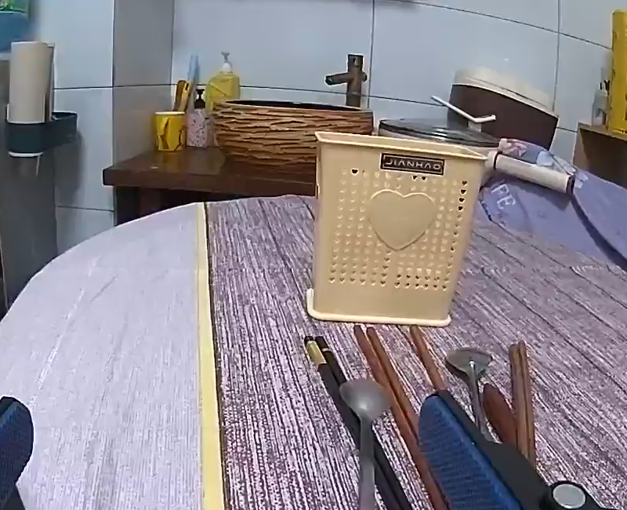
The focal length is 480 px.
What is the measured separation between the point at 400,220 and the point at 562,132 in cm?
126.1

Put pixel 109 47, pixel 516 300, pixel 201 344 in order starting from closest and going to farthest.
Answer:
pixel 201 344 < pixel 516 300 < pixel 109 47

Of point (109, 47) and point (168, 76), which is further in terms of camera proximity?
point (168, 76)

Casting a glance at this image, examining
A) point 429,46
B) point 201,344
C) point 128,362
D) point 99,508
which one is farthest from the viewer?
point 429,46

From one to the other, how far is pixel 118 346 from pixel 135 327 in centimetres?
3.2

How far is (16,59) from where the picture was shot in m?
0.74

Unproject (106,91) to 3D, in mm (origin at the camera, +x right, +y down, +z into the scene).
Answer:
(-459, -378, 979)

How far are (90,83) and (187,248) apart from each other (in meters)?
0.68

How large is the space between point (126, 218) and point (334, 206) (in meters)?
0.83

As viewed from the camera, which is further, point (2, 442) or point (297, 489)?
point (297, 489)

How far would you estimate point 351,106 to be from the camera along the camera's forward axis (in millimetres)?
1289

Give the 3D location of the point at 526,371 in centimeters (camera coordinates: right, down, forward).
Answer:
(17.3, 9.0, 35.0)

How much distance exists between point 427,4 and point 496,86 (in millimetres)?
357

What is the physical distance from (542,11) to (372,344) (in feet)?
4.46

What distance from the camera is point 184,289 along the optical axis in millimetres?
447

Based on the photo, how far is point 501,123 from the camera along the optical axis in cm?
111.7

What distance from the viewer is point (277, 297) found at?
452mm

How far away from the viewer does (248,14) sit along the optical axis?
1.28 metres

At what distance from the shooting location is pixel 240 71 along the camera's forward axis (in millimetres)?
1336

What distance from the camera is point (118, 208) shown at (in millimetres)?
1072

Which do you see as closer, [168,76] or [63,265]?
[63,265]

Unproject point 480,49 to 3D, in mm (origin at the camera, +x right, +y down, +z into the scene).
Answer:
(518, -600, 1288)

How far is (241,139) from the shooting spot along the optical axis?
3.328 ft
